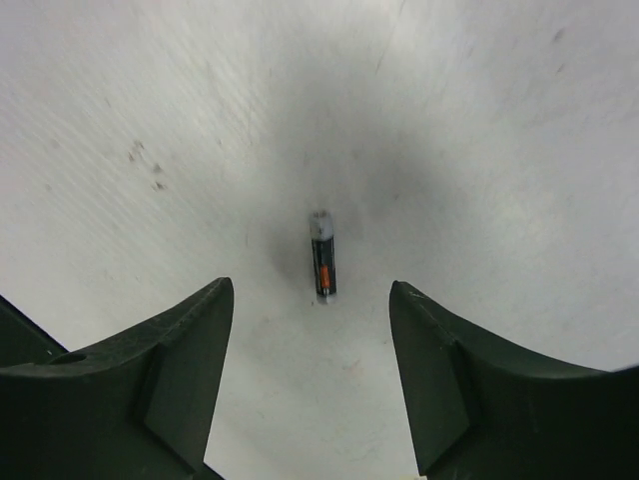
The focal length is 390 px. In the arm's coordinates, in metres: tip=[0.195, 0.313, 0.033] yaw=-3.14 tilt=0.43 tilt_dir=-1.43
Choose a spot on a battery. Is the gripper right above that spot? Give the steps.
Battery: at (322, 244)
Going straight down, the gripper lands at: (315, 251)
Offset right in the image: about 0.003 m
Offset up in the image: about 0.004 m
Image right, in the arm's axes = (cos(yaw), sin(yaw)) = (cos(-3.14), sin(-3.14)) = (-1.000, -0.002)
Image up, in the arm's axes = (-sin(yaw), cos(yaw)) = (0.002, -1.000)
Move = offset right * image right + offset up * image up = 0.003 * (-1.000, -0.002) + 0.004 * (0.002, -1.000) = (-0.003, -0.004) m
Goal = tip + move = (0.195, 0.313) + (-0.003, -0.004) = (0.192, 0.309) m
Distance to move = sqrt((-0.003)^2 + (-0.004)^2) = 0.005 m
Lined up (within 0.02 m)? 0.005 < 0.02, so yes
